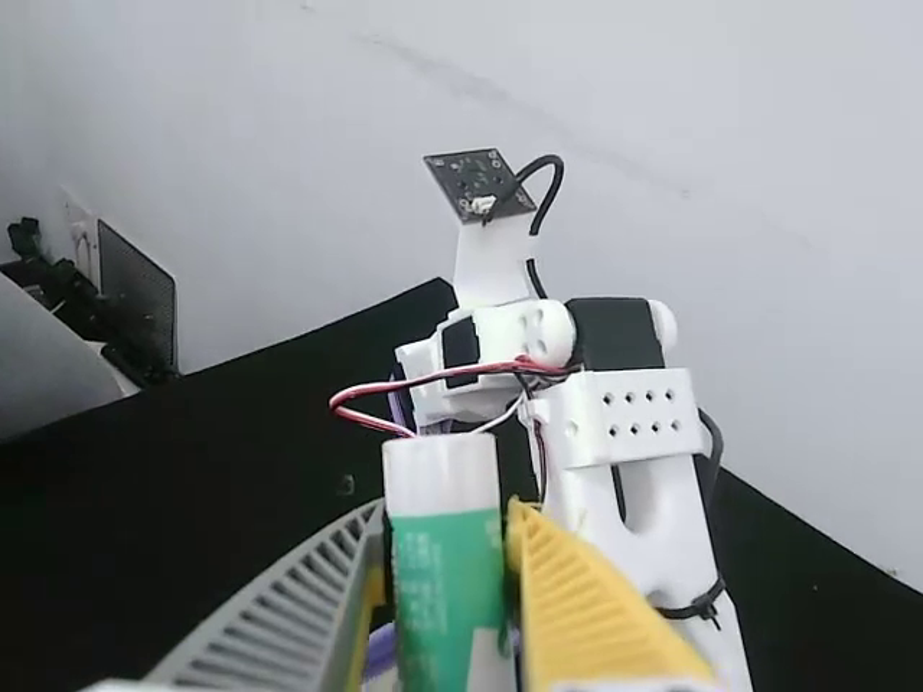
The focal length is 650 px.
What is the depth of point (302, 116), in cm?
78.8
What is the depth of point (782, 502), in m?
0.57
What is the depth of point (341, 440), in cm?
53.1
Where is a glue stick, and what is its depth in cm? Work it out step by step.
Pixel: (440, 476)
Endpoints: (393, 569), (503, 560)
Apparent size = √((503 - 393)² + (569 - 560)²) = 110 px
Real size ≈ 1.9 cm
Depth = focal length · real size / apparent size = 650 · 1.9 / 110 = 11.2 cm
